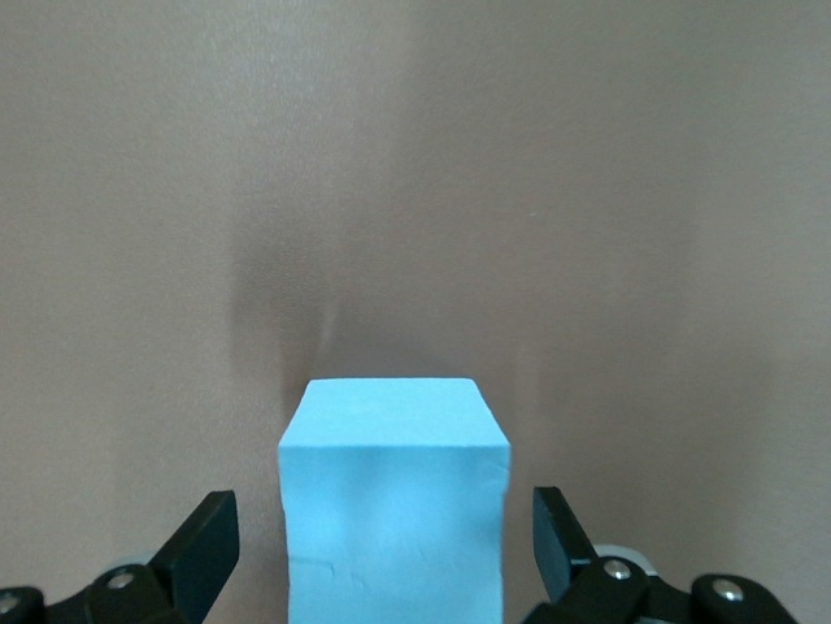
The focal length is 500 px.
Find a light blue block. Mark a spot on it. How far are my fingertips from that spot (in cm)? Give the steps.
Where the fingertips would meet: at (385, 497), depth ≈ 16.4 cm
Light blue block: at (394, 464), depth ≈ 12.6 cm
Ahead = object depth − fingertip depth = 12.6 − 16.4 = -3.8 cm
Right of the fingertips ≈ 0.5 cm
Down from the fingertips ≈ -2.2 cm
Straight-line distance = √(ahead² + right² + down²) = √((-3.8)² + 0.5² + (-2.2)²) = 4.4 cm
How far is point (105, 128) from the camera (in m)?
0.165
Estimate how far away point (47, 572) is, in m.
0.190
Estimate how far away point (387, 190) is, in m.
0.175
